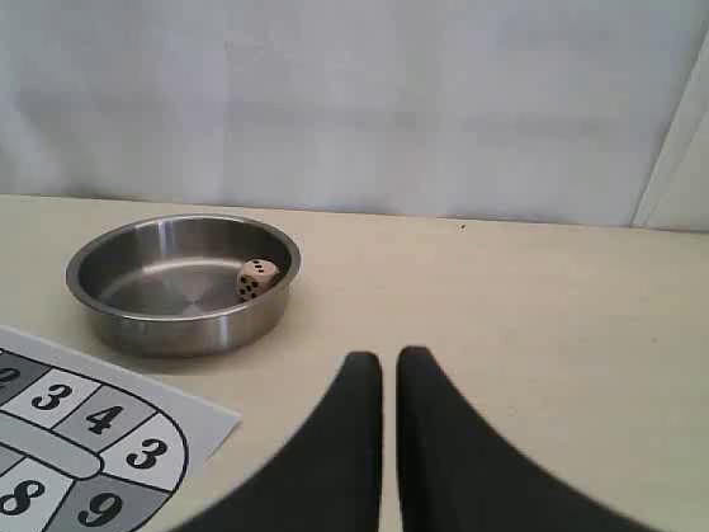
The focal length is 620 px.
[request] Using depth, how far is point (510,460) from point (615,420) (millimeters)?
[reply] 397 mm
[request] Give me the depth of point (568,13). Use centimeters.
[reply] 61.0 cm
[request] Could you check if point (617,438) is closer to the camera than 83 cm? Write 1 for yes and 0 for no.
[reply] 1
